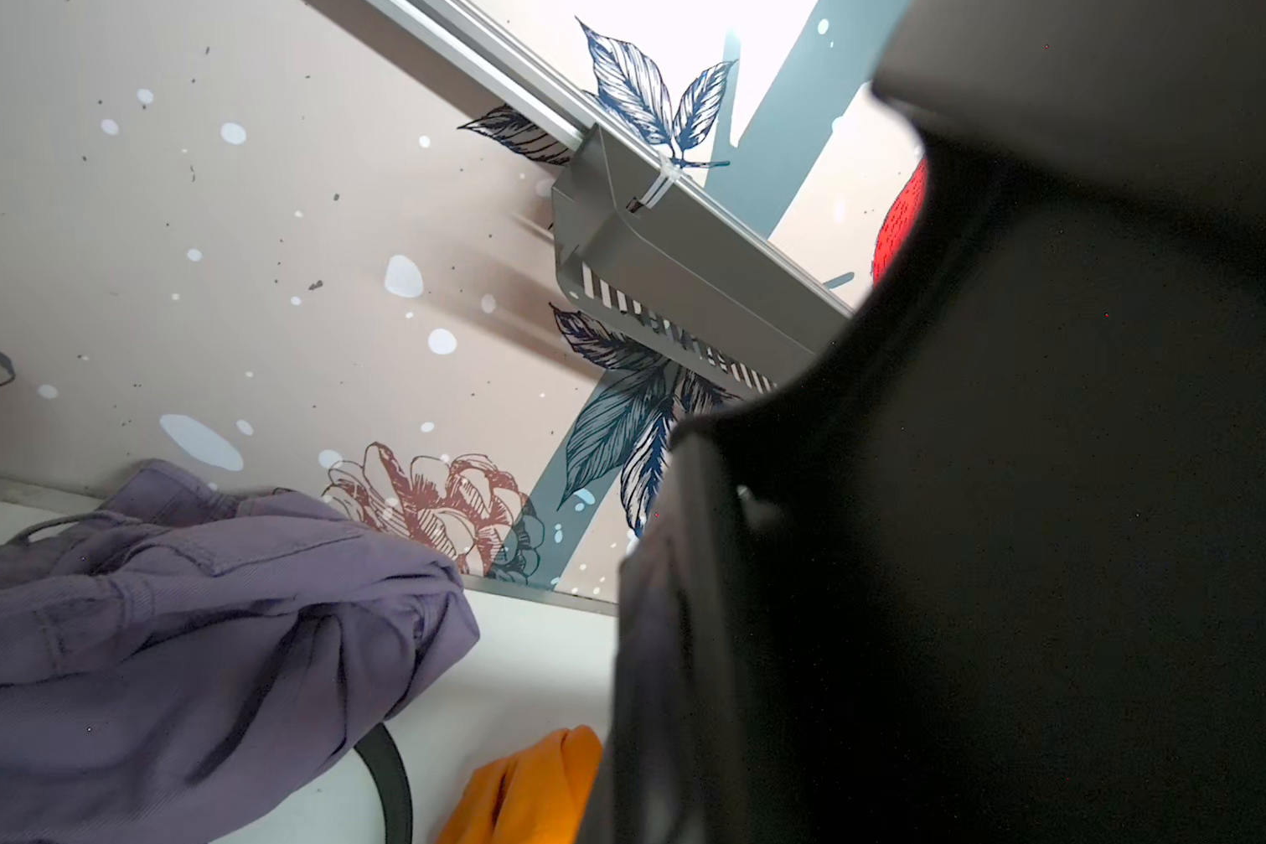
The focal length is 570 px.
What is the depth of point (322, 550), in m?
0.348
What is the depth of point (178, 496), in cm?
43.5
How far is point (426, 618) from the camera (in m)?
0.403
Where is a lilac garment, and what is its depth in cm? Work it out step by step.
Location: (160, 660)
Endpoints: (54, 537), (216, 838)
Span in pixels = √((216 - 54)² + (838 - 537)²) = 342 px
Physical span ≈ 17.7 cm
Depth = focal length × physical span / span in pixels = 570 × 17.7 / 342 = 29.5 cm
